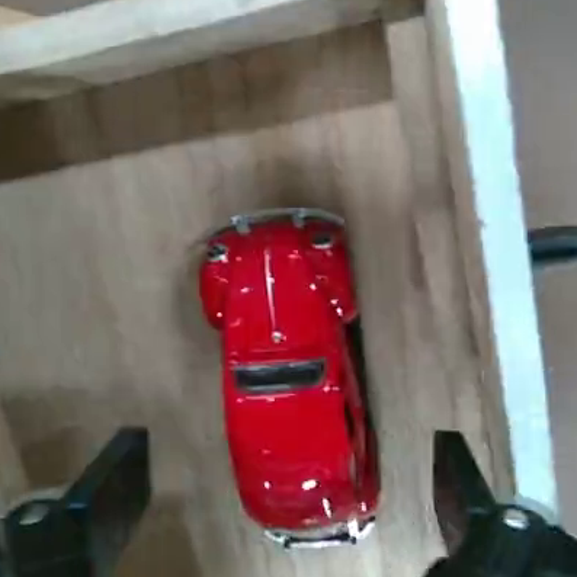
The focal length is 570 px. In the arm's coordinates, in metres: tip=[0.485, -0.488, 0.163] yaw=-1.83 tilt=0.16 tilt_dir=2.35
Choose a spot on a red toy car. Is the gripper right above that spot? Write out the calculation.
Red toy car: at (285, 378)
Spot straight below the gripper: (293, 445)
Offset right in the image ≈ -0.002 m
Offset up in the image ≈ 0.019 m
Image right, in the arm's axes = (cos(yaw), sin(yaw)) = (cos(-1.83), sin(-1.83)) = (-0.256, -0.967)
Image up, in the arm's axes = (-sin(yaw), cos(yaw)) = (0.967, -0.256)
Move = offset right × image right + offset up × image up = -0.002 × (-0.256, -0.967) + 0.019 × (0.967, -0.256) = (0.019, -0.003) m
Target = tip + move = (0.485, -0.488) + (0.019, -0.003) = (0.504, -0.491) m
Distance to move = √(0.019² + (-0.003)²) = 0.019 m
Lined up (within 0.02 m)? 0.019 < 0.02, so yes
